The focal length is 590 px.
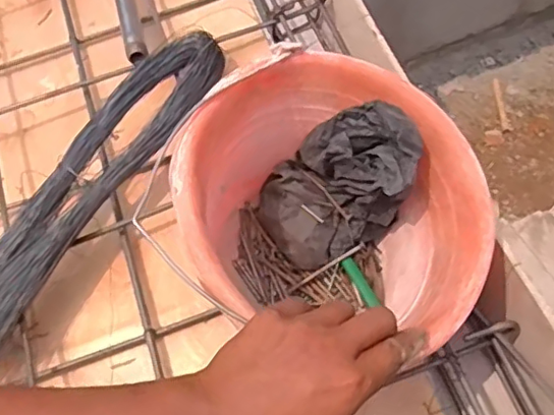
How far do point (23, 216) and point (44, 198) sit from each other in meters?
0.025

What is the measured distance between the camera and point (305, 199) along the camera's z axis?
1.753ft

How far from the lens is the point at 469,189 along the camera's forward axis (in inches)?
17.97

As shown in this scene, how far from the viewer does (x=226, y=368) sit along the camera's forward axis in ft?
1.081

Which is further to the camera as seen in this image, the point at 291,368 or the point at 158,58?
the point at 158,58

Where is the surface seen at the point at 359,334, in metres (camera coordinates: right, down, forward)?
(0.048, 0.074, 0.342)

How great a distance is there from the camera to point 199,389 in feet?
1.040

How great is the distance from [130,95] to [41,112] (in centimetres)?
17.1

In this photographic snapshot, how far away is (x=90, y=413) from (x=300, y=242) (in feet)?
0.885

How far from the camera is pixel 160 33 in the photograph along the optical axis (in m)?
0.755

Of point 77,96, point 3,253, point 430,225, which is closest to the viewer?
point 430,225

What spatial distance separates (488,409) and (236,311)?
0.324 metres

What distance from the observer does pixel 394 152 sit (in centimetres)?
46.9

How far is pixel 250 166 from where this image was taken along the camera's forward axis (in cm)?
53.8

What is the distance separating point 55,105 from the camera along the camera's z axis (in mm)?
752

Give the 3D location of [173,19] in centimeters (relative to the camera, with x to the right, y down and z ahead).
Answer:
(-13.5, -24.5, 77.5)

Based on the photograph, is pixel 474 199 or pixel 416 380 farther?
pixel 416 380

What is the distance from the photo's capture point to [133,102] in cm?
65.7

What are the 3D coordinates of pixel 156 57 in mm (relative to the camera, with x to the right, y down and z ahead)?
(-136, -169, 669)

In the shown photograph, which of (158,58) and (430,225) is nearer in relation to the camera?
(430,225)

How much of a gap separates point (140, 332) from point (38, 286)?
0.106 meters

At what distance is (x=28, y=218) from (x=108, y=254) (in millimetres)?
91

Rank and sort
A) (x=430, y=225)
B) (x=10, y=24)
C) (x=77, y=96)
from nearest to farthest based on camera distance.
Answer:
(x=430, y=225)
(x=77, y=96)
(x=10, y=24)
